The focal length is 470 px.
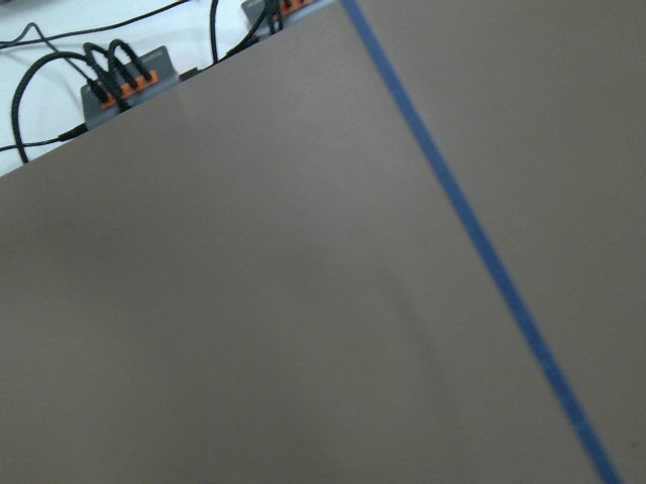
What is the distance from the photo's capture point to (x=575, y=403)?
27.9 centimetres

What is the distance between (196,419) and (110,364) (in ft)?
0.227

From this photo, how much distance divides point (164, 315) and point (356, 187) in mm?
156

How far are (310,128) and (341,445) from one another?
0.692 ft

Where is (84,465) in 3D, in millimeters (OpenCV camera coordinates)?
(-153, 143, 296)

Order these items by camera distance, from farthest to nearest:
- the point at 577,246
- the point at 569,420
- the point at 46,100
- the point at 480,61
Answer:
the point at 46,100, the point at 480,61, the point at 577,246, the point at 569,420

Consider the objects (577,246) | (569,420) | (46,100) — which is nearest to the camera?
(569,420)

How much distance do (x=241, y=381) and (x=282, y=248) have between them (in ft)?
0.295

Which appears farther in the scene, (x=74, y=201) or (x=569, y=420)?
(x=74, y=201)

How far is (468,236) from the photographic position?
0.306 m

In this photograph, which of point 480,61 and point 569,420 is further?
point 480,61

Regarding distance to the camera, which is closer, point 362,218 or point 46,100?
point 362,218

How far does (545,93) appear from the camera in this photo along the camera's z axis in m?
0.321

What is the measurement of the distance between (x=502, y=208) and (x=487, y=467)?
0.526 feet

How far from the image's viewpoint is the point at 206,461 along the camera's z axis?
0.948ft

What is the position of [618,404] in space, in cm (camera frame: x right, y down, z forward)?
(17.5, 9.8, 27.7)

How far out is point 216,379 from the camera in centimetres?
29.9

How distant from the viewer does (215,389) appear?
0.978ft

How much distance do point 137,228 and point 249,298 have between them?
0.315 ft

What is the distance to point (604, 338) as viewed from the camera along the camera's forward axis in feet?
0.935

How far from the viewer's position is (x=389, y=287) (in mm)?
303

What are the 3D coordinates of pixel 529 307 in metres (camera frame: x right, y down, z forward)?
(0.129, 0.042, 0.293)

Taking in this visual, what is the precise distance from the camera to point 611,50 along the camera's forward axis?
0.323m
